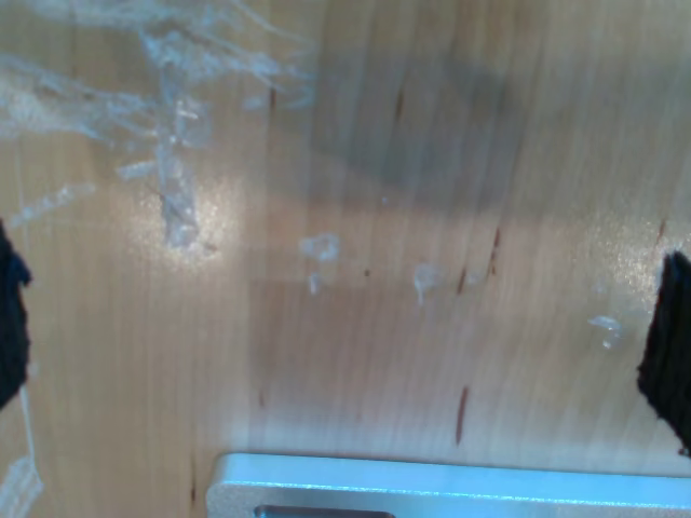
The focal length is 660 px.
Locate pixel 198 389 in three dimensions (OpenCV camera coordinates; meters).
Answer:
(-0.032, 0.027, 0.137)

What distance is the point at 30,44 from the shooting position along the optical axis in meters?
0.101

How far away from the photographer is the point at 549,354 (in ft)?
0.425

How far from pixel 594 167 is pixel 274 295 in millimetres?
61

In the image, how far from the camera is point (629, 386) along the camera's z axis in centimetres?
13.3

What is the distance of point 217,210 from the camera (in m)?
0.115

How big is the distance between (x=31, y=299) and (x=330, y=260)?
2.28 inches

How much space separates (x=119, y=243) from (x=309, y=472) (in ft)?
0.209

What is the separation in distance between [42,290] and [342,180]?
0.061 meters

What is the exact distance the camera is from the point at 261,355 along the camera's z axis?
0.132m

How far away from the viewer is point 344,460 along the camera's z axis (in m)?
0.145

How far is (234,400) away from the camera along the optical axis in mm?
138

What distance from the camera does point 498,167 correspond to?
11.0cm

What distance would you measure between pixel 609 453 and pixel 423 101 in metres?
0.089

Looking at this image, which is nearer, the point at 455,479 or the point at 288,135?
the point at 288,135

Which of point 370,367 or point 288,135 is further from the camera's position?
point 370,367

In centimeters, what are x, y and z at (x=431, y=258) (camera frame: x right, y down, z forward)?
(1.4, 0.0, 11.9)

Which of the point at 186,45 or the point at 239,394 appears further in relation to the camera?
the point at 239,394

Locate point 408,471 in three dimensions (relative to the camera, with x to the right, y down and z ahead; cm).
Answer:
(1.2, 4.7, 14.4)

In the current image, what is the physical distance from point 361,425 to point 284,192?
56 millimetres

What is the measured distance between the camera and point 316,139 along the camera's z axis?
10.8 cm
